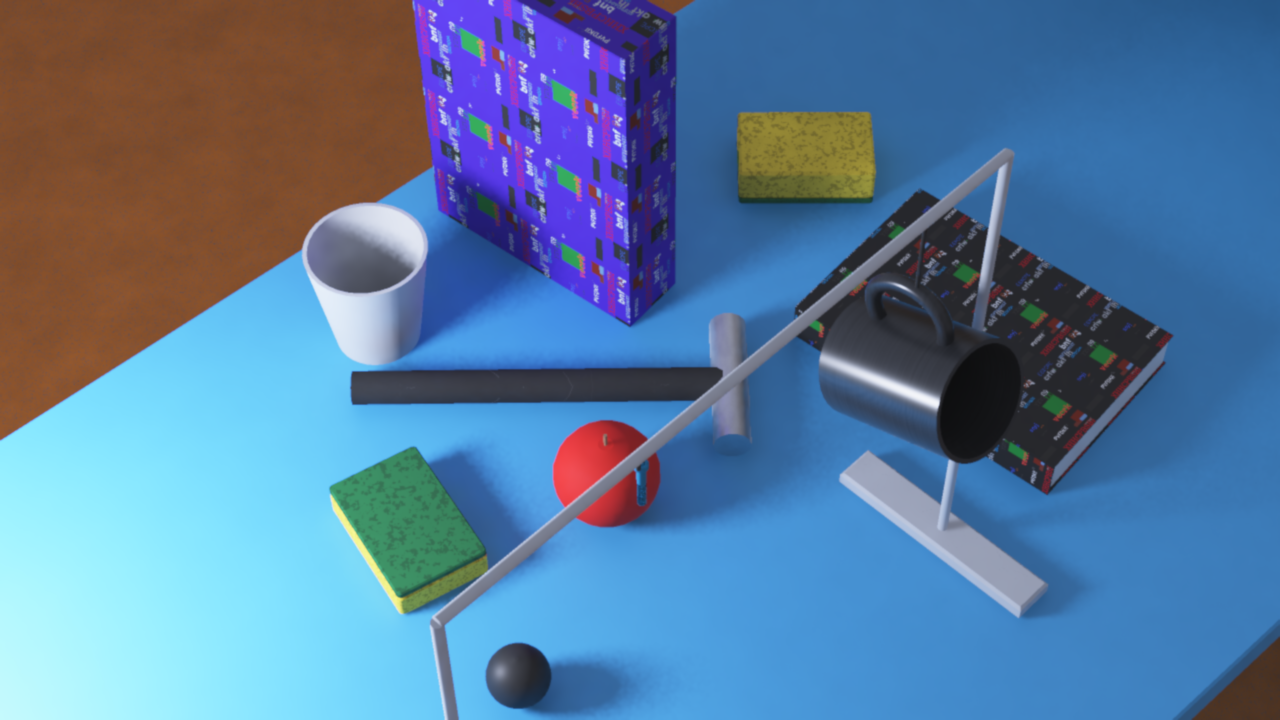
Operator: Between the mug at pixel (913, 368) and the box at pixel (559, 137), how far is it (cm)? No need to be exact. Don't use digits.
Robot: Thirty-nine centimetres.
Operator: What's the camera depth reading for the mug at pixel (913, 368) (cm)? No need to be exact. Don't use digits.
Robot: One hundred twenty-three centimetres.
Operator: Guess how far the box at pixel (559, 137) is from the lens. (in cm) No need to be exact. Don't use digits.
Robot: One hundred fifty-one centimetres.
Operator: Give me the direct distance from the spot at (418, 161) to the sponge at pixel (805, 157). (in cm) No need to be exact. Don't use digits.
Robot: Ninety-nine centimetres.
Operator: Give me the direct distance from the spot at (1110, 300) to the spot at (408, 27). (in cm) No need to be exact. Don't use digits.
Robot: One hundred thirty-six centimetres.
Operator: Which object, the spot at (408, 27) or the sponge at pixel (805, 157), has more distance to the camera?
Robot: The spot at (408, 27).
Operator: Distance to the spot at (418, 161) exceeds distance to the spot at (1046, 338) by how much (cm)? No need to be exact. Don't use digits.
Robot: One hundred two centimetres.
